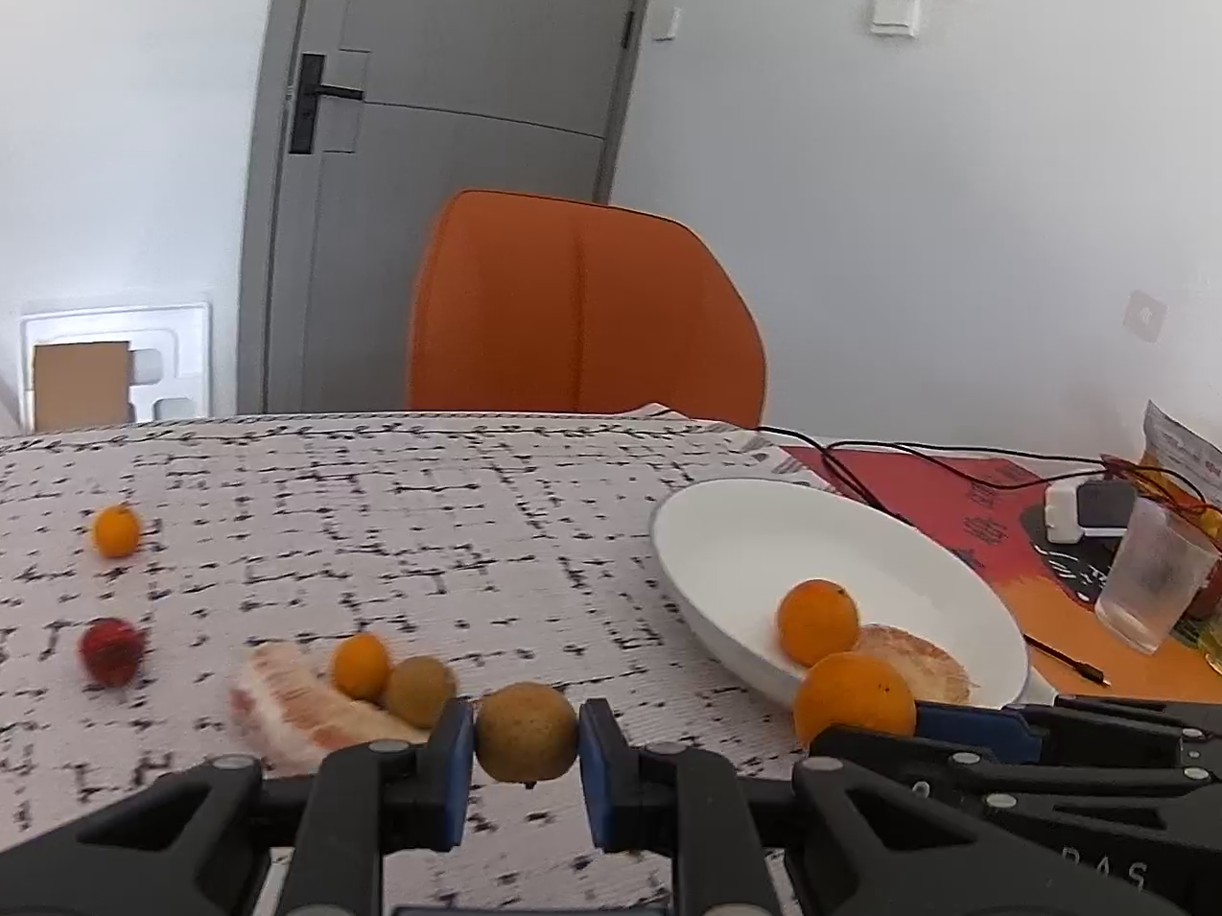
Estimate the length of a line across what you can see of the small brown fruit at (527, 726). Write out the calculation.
Real span ≈ 2.2 cm
Edges: (527, 682), (527, 786)
Span in the image = 786 - 682 = 104 px
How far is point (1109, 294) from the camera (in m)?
0.62
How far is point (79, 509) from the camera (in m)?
0.33
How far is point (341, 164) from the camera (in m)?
1.39
